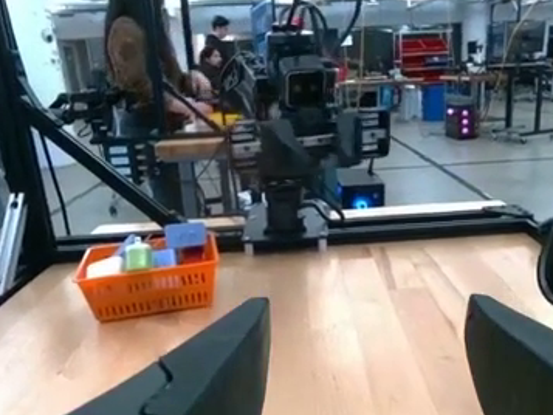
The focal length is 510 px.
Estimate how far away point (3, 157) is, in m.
0.68
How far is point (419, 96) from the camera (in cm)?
609.4
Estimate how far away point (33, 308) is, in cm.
59.7
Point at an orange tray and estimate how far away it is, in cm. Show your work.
Position in the image: (161, 290)
Opposite edges: (80, 286), (215, 272)
Apparent size = sqrt((215 - 80)^2 + (286 - 272)^2) = 136 px
Actual size: about 13.8 cm
Depth = focal length * actual size / apparent size = 510 * 13.8 / 136 = 51.8 cm
